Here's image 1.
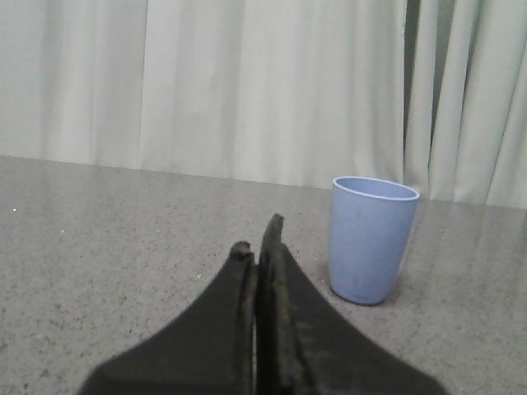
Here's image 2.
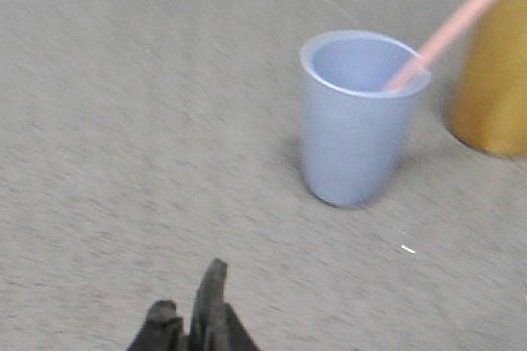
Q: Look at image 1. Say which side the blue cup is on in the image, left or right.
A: right
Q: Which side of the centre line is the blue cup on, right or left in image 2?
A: right
